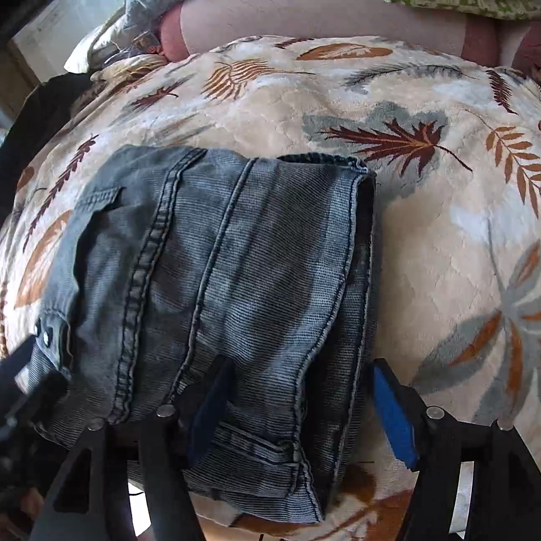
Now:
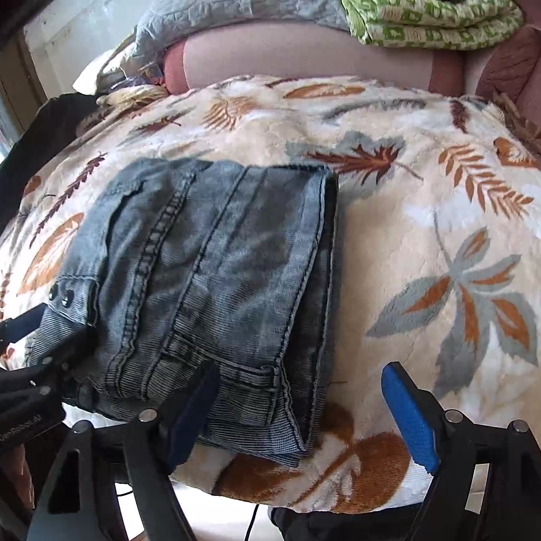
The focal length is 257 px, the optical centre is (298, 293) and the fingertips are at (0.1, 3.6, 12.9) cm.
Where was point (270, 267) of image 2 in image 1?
[286, 317]
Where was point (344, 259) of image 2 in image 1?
[381, 292]
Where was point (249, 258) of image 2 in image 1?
[259, 311]
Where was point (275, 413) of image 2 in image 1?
[295, 489]
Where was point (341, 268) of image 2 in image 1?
[377, 306]
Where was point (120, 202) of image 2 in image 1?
[91, 222]
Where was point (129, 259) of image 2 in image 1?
[111, 305]
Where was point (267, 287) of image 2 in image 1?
[283, 344]
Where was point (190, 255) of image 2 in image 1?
[186, 304]
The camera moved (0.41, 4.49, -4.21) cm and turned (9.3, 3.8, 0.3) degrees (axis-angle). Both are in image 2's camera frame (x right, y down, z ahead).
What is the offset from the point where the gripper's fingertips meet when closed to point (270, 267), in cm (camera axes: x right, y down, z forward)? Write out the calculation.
Match in image 1: (286, 317)
Lens distortion: small
With the camera's turn undone = (286, 317) rotated by (-9.3, -3.8, -0.3) degrees = (268, 360)
Shift in y = 360 - 267 = 93 px
Pixels from centre = 360 - 293 = 67 px
Depth = (focal length * move down - pixels from centre * move ahead) / shift = (257 * 4.49 - 67 * (-4.21)) / 93 = (1153.93 - (-282.07)) / 93 = 1436 / 93 = 15.4 cm
Right of the camera = (x - centre x) * depth / focal length = (270 - 298) * 15.4 / 257 = -1.7 cm
Down from the camera = (y - centre y) * depth / focal length = (267 - 293) * 15.4 / 257 = -1.6 cm
Offset = (right, down, depth) - fingertips = (-1.7, -1.6, 15.4) - (0.1, 3.6, 12.9) = (-1.8, -5.2, 2.5) cm
Is that point where the fingertips would close? no
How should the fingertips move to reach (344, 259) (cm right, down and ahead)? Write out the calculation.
Match in image 1: (381, 292)
Lens distortion: small
With the camera's turn undone = (381, 292) rotated by (-9.3, -3.8, -0.3) degrees = (364, 333)
Shift in y = 333 - 259 = 74 px
Pixels from centre = 333 - 293 = 40 px
Depth = (focal length * move down - pixels from centre * move ahead) / shift = (257 * 4.49 - 40 * (-4.21)) / 74 = (1153.93 - (-168.4)) / 74 = 1322.33 / 74 = 17.9 cm
Right of the camera = (x - centre x) * depth / focal length = (344 - 298) * 17.9 / 257 = 3.2 cm
Down from the camera = (y - centre y) * depth / focal length = (259 - 293) * 17.9 / 257 = -2.4 cm
Offset = (right, down, depth) - fingertips = (3.2, -2.4, 17.9) - (0.1, 3.6, 12.9) = (3.1, -6.0, 5.0) cm
Is that point where the fingertips would close? no
